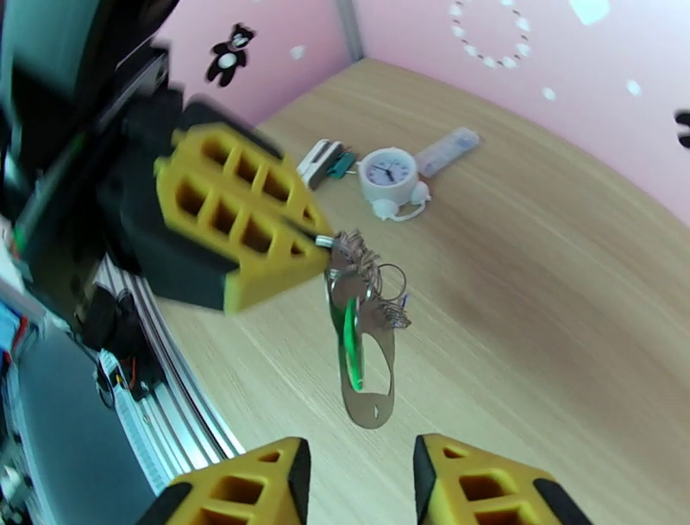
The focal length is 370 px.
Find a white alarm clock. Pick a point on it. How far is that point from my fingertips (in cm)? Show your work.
Where the fingertips would meet: at (366, 451), depth ≈ 9.0 cm
White alarm clock: at (389, 175), depth ≈ 51.7 cm
Ahead = object depth - fingertip depth = 51.7 - 9.0 = 42.7 cm
Right of the fingertips ≈ 4.3 cm
Down from the fingertips ≈ -18.8 cm
Straight-line distance = √(ahead² + right² + down²) = √(42.7² + 4.3² + (-18.8)²) = 46.9 cm
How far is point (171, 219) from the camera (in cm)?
8.9
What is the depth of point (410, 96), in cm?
66.5
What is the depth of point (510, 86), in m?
0.569
